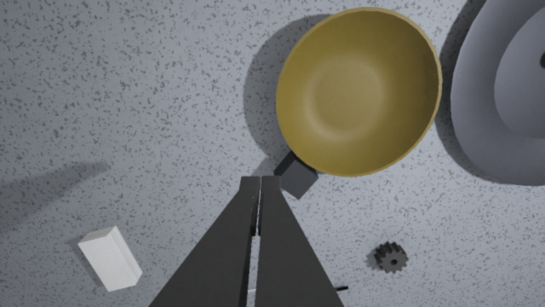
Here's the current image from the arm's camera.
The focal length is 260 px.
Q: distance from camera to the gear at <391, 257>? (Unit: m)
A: 0.320
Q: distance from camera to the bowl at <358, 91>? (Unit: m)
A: 0.262
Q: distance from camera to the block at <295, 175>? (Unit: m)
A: 0.260
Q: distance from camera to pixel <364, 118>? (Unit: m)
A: 0.272
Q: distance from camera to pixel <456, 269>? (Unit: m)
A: 0.352
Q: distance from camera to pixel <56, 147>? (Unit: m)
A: 0.274
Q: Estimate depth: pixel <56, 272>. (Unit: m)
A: 0.328
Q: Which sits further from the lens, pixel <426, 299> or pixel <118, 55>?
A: pixel <426, 299>
